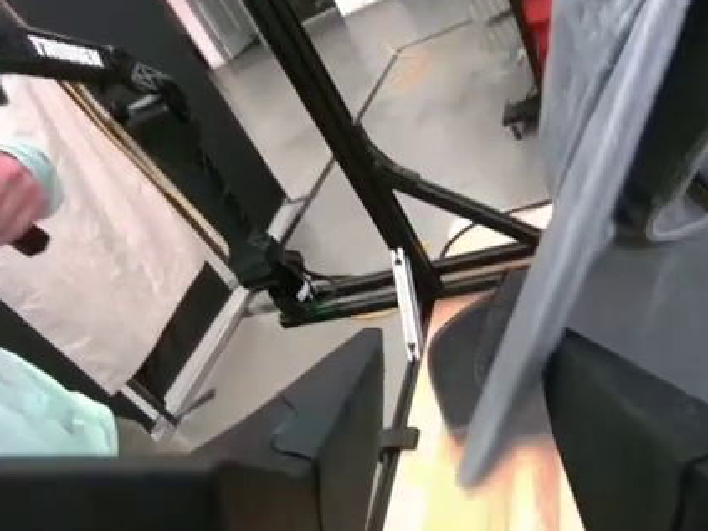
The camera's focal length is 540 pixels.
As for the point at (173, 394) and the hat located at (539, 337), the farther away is the point at (173, 394).
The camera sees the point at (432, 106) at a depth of 12.0 ft.
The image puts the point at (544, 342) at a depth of 0.3 ft.
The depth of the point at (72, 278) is 7.3 ft.
